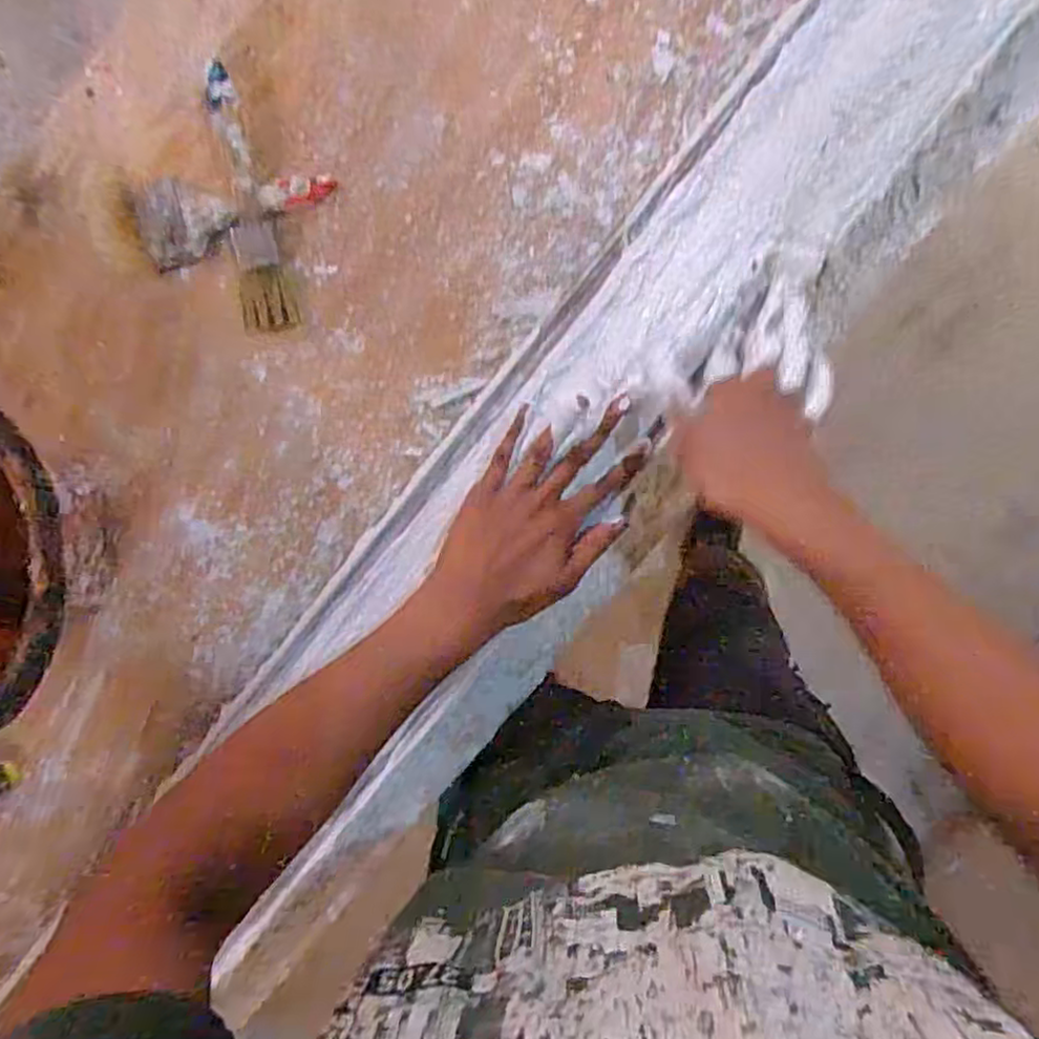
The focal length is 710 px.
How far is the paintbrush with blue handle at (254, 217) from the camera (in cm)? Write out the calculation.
Opposite edges: (208, 62), (276, 332)
Physical span across the line of sight ≈ 21.8 cm
Span in the image = √((276 - 208)² + (332 - 62)²) = 278 px
Depth = focal length · physical span / span in the image = 710 · 21.8 / 278 = 55.7 cm
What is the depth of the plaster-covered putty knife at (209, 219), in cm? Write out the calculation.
Opposite edges: (144, 251), (335, 180)
Physical span across the line of sight ≈ 16.2 cm
Span in the image = √((335 - 144)² + (251 - 180)²) = 204 px
Depth = focal length · physical span / span in the image = 710 · 16.2 / 204 = 56.4 cm
